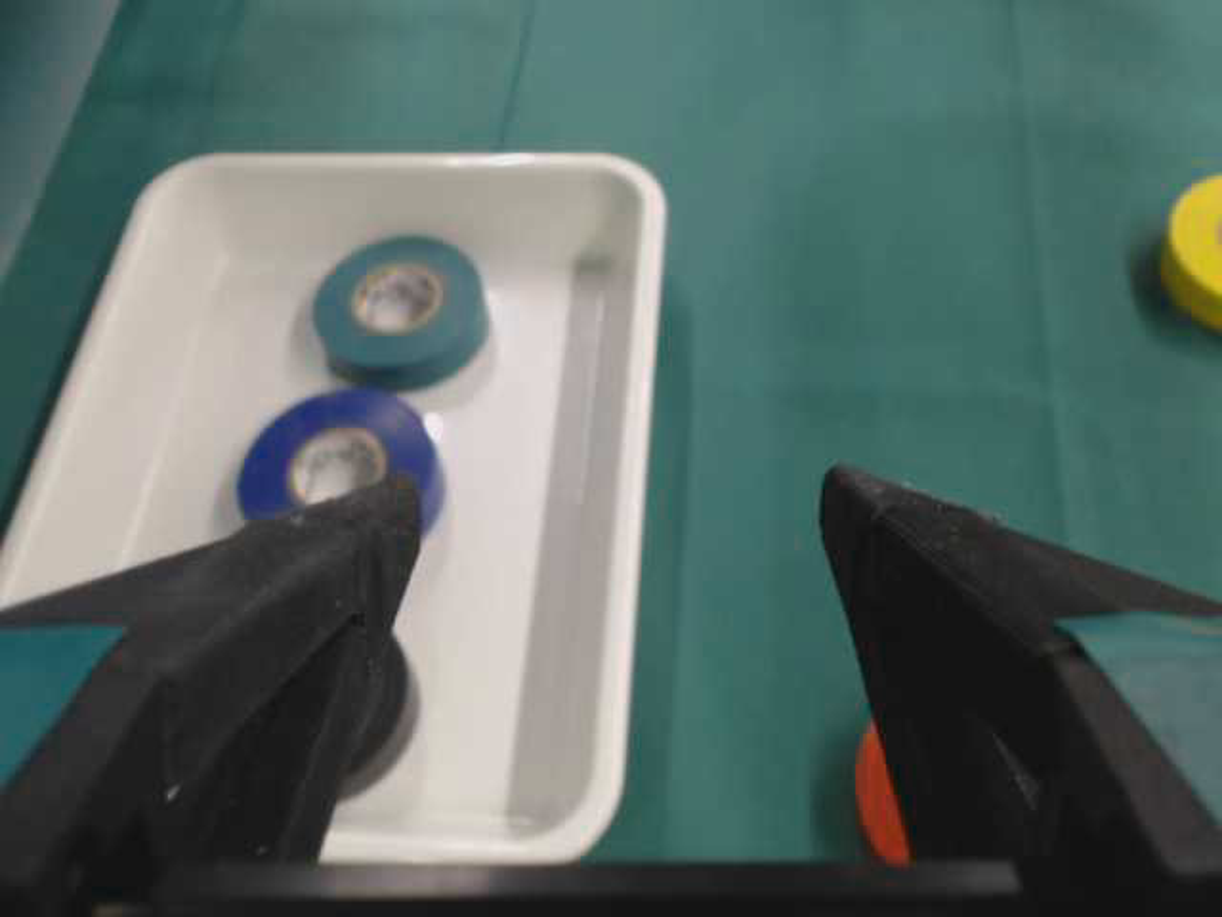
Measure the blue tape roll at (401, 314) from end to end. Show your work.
True size ≈ 6.7 cm
Endpoints: (324, 340), (481, 287)
Size in pixels = √((481 − 324)² + (340 − 287)²) = 166 px
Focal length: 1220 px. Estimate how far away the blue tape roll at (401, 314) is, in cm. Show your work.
Depth = focal length × true size / size in pixels = 1220 × 6.7 / 166 = 49.2 cm
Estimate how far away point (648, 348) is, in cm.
45.6
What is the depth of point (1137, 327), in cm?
48.8
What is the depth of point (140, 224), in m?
0.500
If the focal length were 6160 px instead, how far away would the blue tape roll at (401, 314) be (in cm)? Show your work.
Depth = focal length × true size / size in pixels = 6160 × 6.7 / 166 = 248.6 cm
